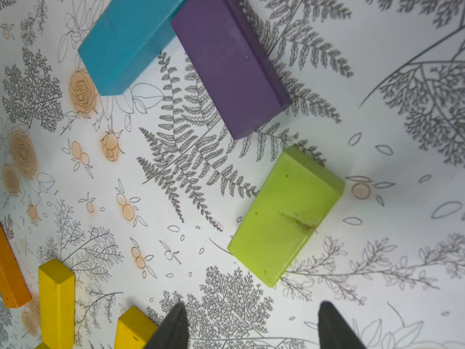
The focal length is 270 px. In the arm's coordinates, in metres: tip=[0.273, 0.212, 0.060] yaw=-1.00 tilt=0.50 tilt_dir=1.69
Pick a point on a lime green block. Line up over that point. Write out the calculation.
Lime green block: at (285, 214)
Where the gripper would land: (285, 260)
Error right in the picture ≈ -0.001 m
Error up in the picture ≈ 0.022 m
Picture right, in the arm's axes = (cos(yaw), sin(yaw)) = (cos(-1.00), sin(-1.00)) = (0.540, -0.841)
Picture up, in the arm's axes = (-sin(yaw), cos(yaw)) = (0.841, 0.540)
Move = error right × picture right + error up × picture up = -0.001 × (0.540, -0.841) + 0.022 × (0.841, 0.540) = (0.018, 0.013) m
Goal = tip + move = (0.273, 0.212) + (0.018, 0.013) = (0.291, 0.225) m
Distance to move = √(0.018² + 0.013²) = 0.022 m
Lined up before the move (within 0.02 m)? 0.022 ≥ 0.02, so no
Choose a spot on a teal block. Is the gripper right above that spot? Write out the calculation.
Teal block: at (144, 15)
Where the gripper would land: (285, 260)
Error right in the picture ≈ -0.075 m
Error up in the picture ≈ 0.106 m
Picture right, in the arm's axes = (cos(yaw), sin(yaw)) = (cos(-1.00), sin(-1.00)) = (0.540, -0.841)
Picture up, in the arm's axes = (-sin(yaw), cos(yaw)) = (0.841, 0.540)
Move = error right × picture right + error up × picture up = -0.075 × (0.540, -0.841) + 0.106 × (0.841, 0.540) = (0.049, 0.120) m
Goal = tip + move = (0.273, 0.212) + (0.049, 0.120) = (0.322, 0.332) m
Distance to move = √(0.049² + 0.120²) = 0.130 m
Lined up (within 0.02 m)? 0.130 ≥ 0.02, so no
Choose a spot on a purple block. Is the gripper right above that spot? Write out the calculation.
Purple block: at (226, 57)
Where the gripper would land: (285, 260)
Error right in the picture ≈ -0.029 m
Error up in the picture ≈ 0.086 m
Picture right, in the arm's axes = (cos(yaw), sin(yaw)) = (cos(-1.00), sin(-1.00)) = (0.540, -0.841)
Picture up, in the arm's axes = (-sin(yaw), cos(yaw)) = (0.841, 0.540)
Move = error right × picture right + error up × picture up = -0.029 × (0.540, -0.841) + 0.086 × (0.841, 0.540) = (0.057, 0.071) m
Goal = tip + move = (0.273, 0.212) + (0.057, 0.071) = (0.330, 0.283) m
Distance to move = √(0.057² + 0.071²) = 0.091 m
Lined up (within 0.02 m)? 0.091 ≥ 0.02, so no
